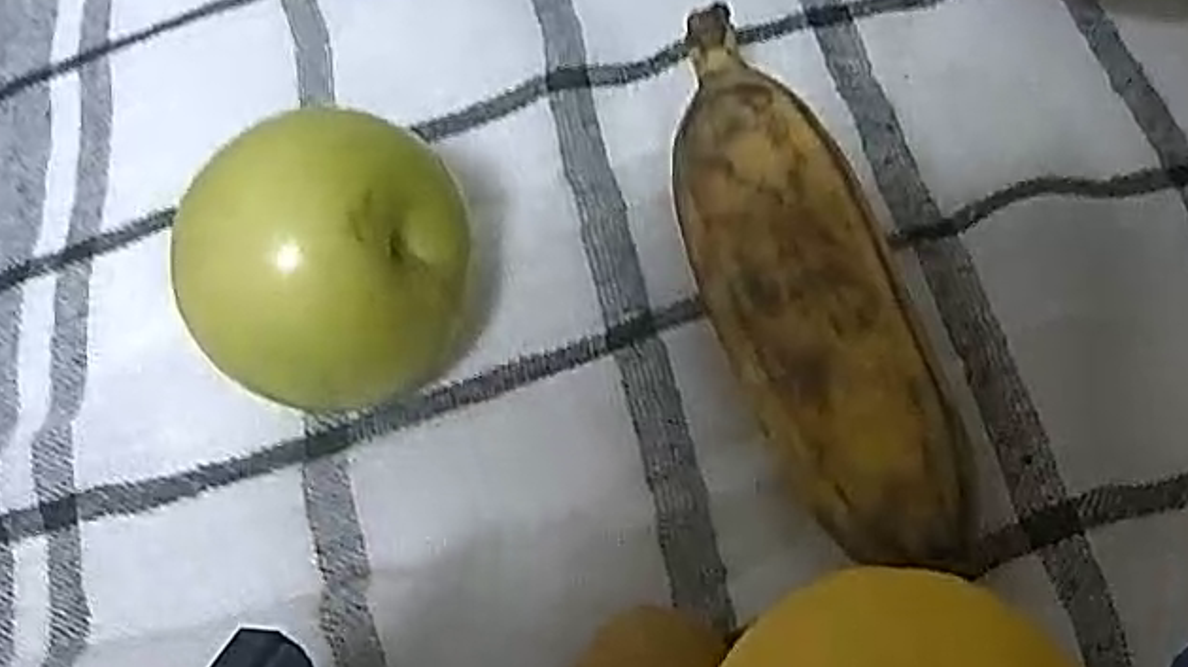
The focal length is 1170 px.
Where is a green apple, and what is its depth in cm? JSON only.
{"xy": [318, 257], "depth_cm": 15.9}
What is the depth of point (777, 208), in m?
0.176
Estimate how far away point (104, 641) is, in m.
0.166
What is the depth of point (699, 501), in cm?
17.7
